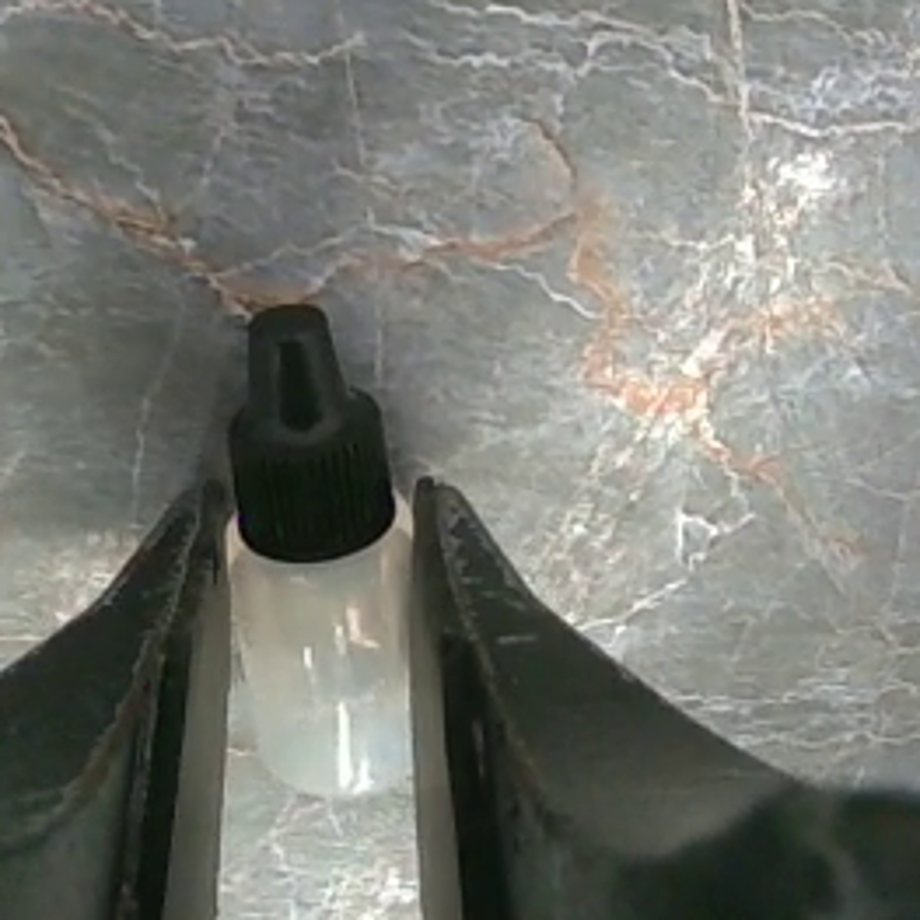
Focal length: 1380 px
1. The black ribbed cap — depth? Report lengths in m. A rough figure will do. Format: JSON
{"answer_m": 0.14}
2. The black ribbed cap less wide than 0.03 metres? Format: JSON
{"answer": true}
